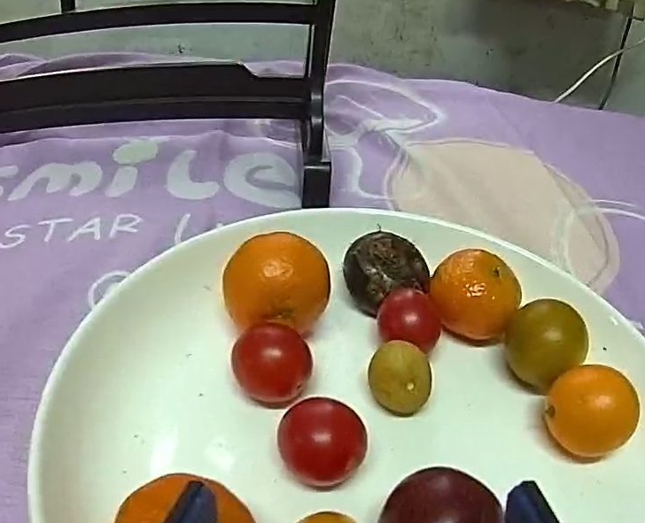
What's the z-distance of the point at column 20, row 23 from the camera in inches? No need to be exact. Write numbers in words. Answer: Twelve inches
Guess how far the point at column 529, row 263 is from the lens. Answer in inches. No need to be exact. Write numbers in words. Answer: Ten inches
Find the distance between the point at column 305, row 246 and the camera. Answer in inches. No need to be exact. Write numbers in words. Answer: Nine inches
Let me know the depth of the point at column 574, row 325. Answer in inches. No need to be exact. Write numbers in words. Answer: Eight inches
